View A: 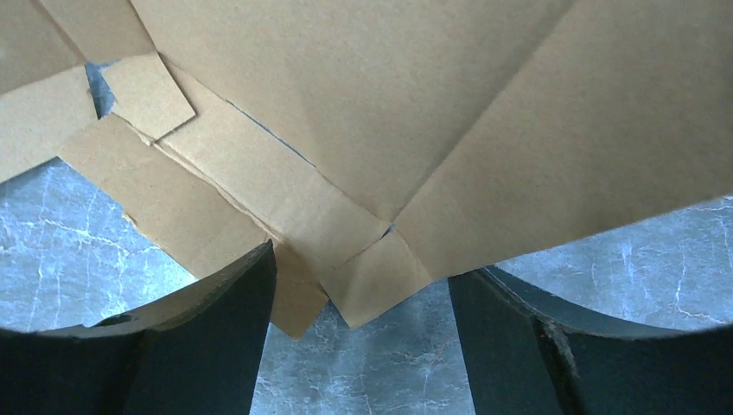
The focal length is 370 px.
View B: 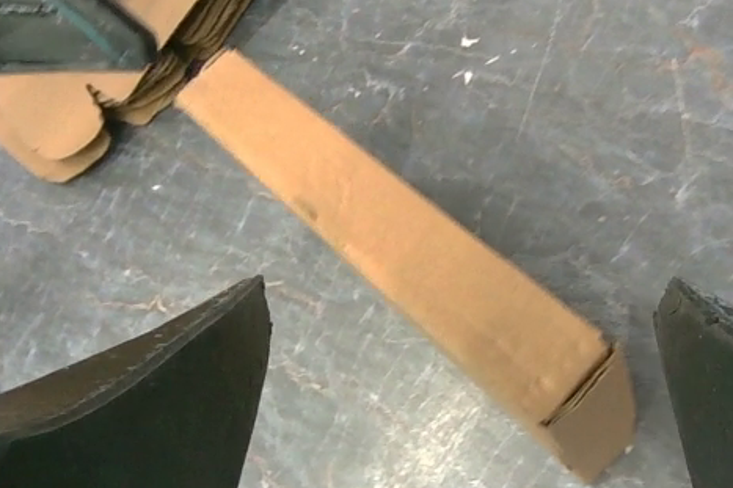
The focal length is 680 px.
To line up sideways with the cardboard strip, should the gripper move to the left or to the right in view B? Right.
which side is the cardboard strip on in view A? Left.
